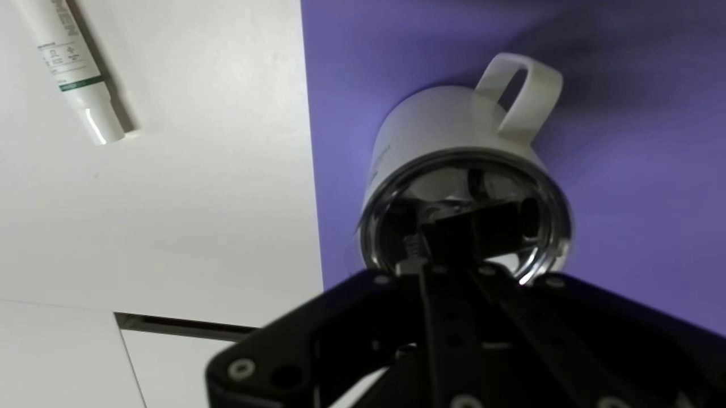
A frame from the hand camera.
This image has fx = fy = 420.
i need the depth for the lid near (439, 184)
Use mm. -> approximately 169 mm
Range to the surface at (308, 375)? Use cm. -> approximately 8.6 cm
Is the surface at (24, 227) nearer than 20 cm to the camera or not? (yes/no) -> no
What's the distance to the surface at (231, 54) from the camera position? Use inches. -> approximately 9.3 in
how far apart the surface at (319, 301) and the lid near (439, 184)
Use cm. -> approximately 8.0 cm
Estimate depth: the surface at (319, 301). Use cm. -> approximately 10.9 cm
